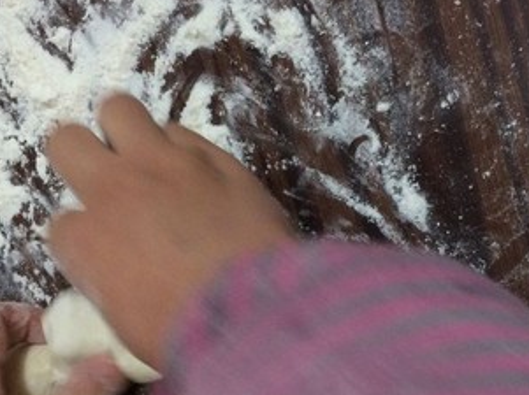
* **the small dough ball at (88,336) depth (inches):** 22
